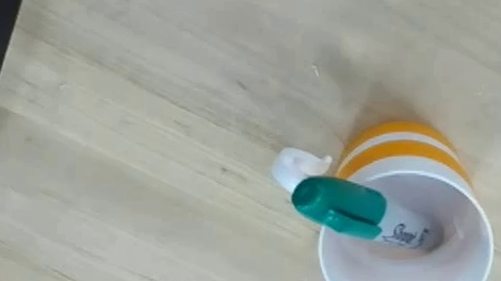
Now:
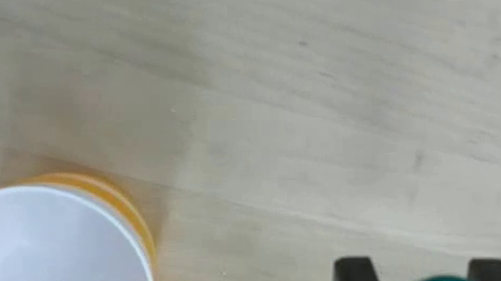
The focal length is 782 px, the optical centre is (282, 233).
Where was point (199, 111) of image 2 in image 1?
[499, 97]
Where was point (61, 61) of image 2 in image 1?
[403, 37]
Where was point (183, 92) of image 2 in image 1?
[492, 80]
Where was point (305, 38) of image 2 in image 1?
out of view
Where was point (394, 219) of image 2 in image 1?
out of view
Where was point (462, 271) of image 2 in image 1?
out of view
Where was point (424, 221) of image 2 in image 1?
out of view
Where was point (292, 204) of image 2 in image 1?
out of view
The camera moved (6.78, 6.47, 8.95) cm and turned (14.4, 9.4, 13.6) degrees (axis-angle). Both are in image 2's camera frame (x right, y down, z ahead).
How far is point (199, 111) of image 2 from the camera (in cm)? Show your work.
In image 1: (499, 97)
Lens distortion: small
Without the rotation = (499, 97) rotated by (-14.4, -9.4, -13.6) degrees = (350, 265)
Disparity in y = 265 − 111 = 154 px
Pixels from centre = 265 − 233 = 32 px
Depth = (focal length × move down − pixels from centre × move ahead) ÷ disparity = (782 × 6.47 − 32 × 8.95) ÷ 154 = (5059.54 − 286.4) ÷ 154 = 4773.14 ÷ 154 = 31.0 cm
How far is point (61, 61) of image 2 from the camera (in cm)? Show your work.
In image 1: (403, 37)
Lens distortion: small
Without the rotation = (403, 37) rotated by (-14.4, -9.4, -13.6) degrees = (248, 230)
Disparity in x = 248 − 61 = 187 px
Pixels from centre = 248 − 282 = -34 px
Depth = (focal length × move right − pixels from centre × move ahead) ÷ disparity = (782 × 6.78 − (-34) × 8.95) ÷ 187 = (5301.96 − (-304.3)) ÷ 187 = 5606.26 ÷ 187 = 30.0 cm
